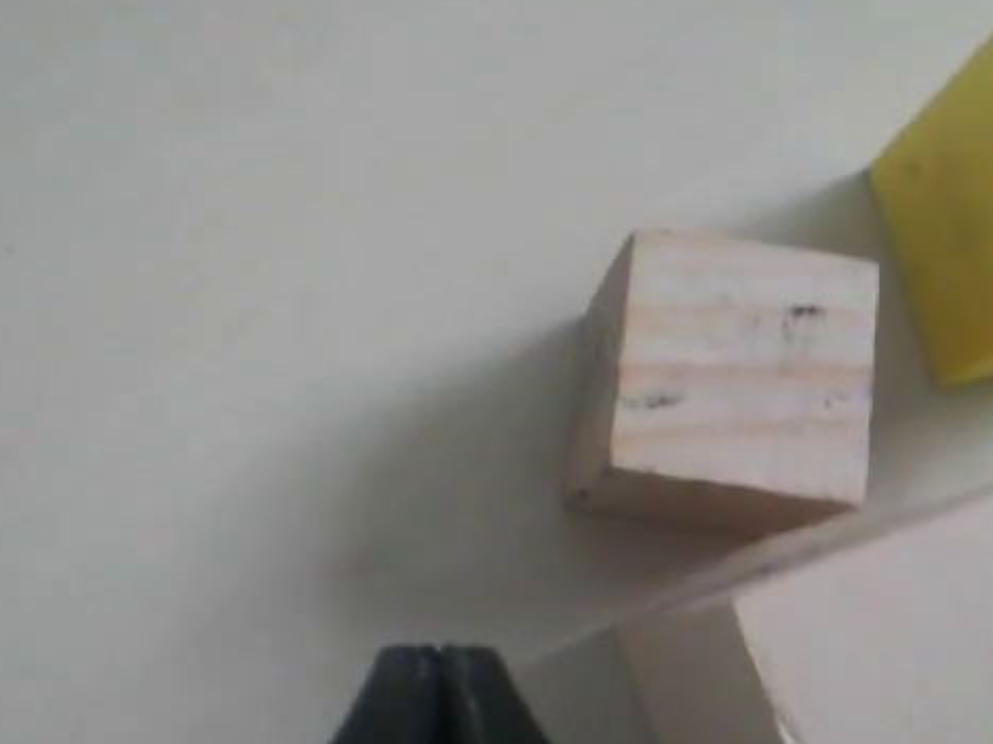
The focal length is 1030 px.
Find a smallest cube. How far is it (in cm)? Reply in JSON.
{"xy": [724, 422], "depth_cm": 19.5}
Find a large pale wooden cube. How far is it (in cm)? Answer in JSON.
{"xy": [884, 707], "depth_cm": 15.7}
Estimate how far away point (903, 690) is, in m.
0.158
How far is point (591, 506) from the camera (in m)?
0.234
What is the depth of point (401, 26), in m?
0.268
